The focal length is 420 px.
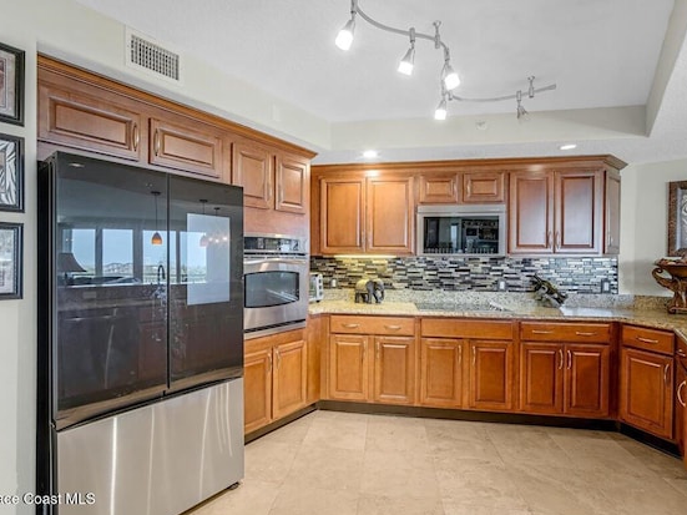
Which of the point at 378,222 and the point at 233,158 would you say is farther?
the point at 378,222

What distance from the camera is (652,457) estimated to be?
295 centimetres

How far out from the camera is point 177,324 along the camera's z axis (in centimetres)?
205

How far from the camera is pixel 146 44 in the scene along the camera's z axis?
208 centimetres

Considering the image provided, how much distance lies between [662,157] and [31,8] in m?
4.45

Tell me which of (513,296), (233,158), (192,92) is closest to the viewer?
(192,92)

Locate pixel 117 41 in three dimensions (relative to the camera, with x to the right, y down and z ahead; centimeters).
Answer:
(-108, -103, 196)

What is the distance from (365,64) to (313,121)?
0.94 metres

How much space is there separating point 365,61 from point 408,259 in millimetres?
2206

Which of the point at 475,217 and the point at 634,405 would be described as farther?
the point at 475,217

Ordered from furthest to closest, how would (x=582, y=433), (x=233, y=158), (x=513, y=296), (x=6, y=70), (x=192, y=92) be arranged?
(x=513, y=296) > (x=582, y=433) > (x=233, y=158) > (x=192, y=92) > (x=6, y=70)

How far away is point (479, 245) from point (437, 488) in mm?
2038

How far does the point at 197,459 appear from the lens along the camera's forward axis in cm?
217

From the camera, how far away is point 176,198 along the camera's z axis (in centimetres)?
204

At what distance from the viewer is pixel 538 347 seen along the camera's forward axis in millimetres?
3403

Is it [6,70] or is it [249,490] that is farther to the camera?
[249,490]

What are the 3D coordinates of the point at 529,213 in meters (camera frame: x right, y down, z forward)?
(1.61, -0.38, 3.73)

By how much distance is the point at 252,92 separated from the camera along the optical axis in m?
2.72

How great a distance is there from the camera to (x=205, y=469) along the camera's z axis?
7.24ft

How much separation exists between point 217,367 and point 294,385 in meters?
1.21

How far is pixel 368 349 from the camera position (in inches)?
142

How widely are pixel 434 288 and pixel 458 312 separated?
708mm

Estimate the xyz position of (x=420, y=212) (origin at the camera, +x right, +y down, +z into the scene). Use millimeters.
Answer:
(696, -408, 3842)
